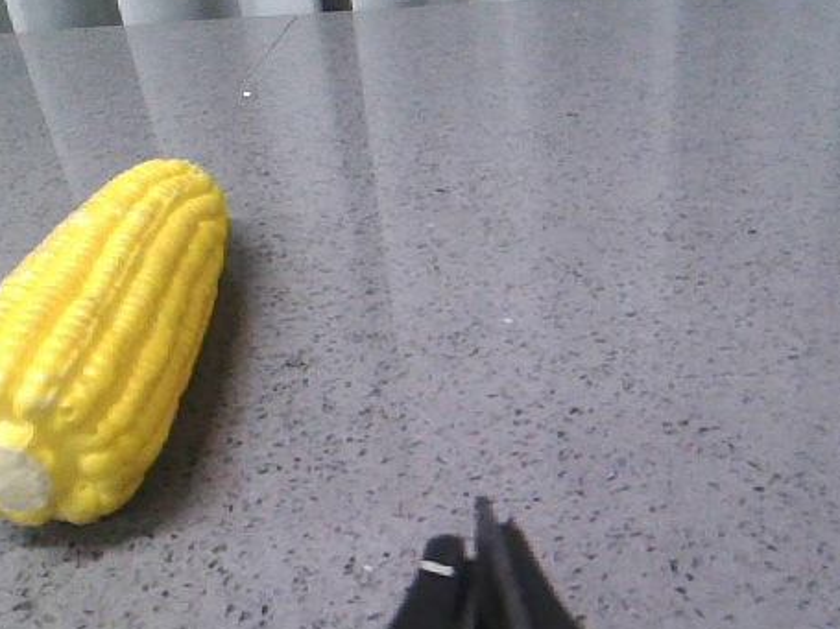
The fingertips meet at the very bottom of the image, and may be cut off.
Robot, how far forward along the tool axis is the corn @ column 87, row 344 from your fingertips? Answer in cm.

9.3 cm

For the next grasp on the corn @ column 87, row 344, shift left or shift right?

left

